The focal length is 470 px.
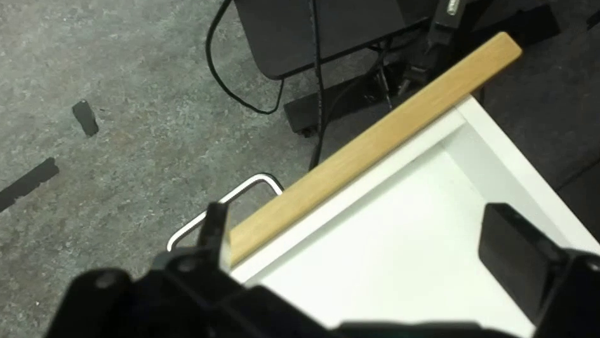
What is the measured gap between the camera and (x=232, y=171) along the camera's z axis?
3.730ft

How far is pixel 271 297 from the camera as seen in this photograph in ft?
0.315

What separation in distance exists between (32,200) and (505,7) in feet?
4.118

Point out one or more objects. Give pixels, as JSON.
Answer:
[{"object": "bow handle", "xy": [239, 190]}]

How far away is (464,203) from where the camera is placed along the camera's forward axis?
33.8 cm

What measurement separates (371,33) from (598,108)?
925 mm

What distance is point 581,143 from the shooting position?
1.089 m

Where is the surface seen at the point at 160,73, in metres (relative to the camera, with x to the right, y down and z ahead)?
(-0.357, -0.245, 1.161)

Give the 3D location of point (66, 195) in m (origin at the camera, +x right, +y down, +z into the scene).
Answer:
(-0.604, 0.068, 1.162)

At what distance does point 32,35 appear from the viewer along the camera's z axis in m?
1.190

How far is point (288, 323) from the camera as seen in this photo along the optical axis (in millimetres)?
89

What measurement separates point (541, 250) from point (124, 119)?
1.161m

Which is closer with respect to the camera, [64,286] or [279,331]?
[279,331]

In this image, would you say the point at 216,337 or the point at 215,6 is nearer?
the point at 216,337

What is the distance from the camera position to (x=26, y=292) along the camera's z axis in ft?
3.794

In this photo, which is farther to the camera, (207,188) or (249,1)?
(207,188)

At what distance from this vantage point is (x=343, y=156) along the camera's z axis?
292 mm

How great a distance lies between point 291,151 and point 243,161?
0.392 feet
